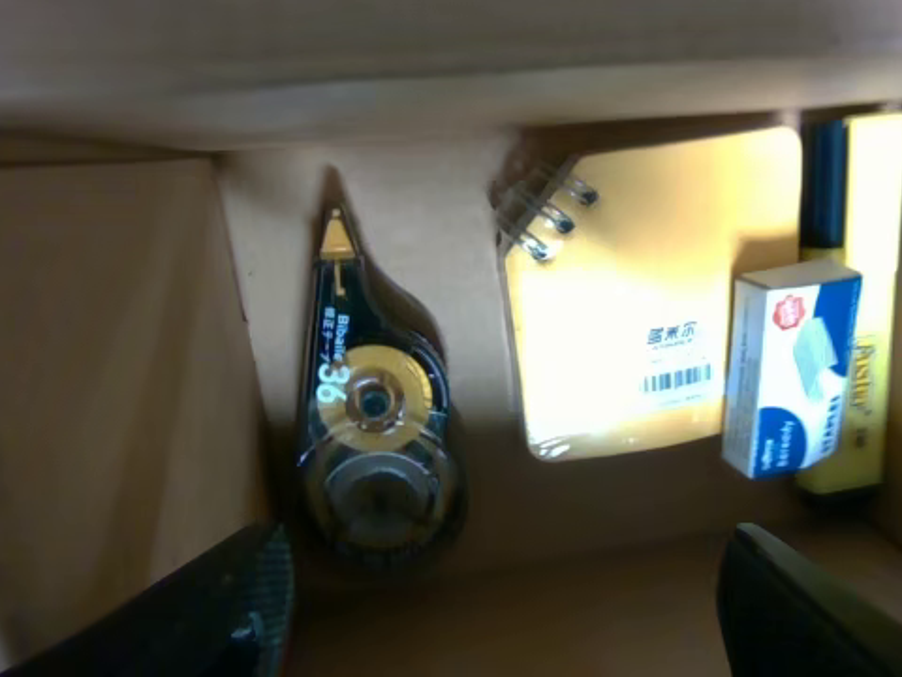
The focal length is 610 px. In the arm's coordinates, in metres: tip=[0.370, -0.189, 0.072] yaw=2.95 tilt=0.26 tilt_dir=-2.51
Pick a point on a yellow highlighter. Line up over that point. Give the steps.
Yellow highlighter: pixel (857, 149)
Going straight down, the gripper lands at: (451, 400)
Gap right in the image ≈ 0.101 m
Gap up in the image ≈ 0.064 m
Image right, in the arm's axes = (cos(yaw), sin(yaw)) = (cos(2.95), sin(2.95)) = (-0.982, 0.190)
Image up, in the arm's axes = (-sin(yaw), cos(yaw)) = (-0.190, -0.982)
Move = gap right * image right + gap up * image up = 0.101 * (-0.982, 0.190) + 0.064 * (-0.190, -0.982) = (-0.111, -0.044) m
Target = tip + move = (0.370, -0.189) + (-0.111, -0.044) = (0.259, -0.233) m
Length of the move = sqrt((-0.111)^2 + (-0.044)^2) = 0.119 m
Lined up before the move (within 0.02 m)? 0.119 >= 0.02, so no
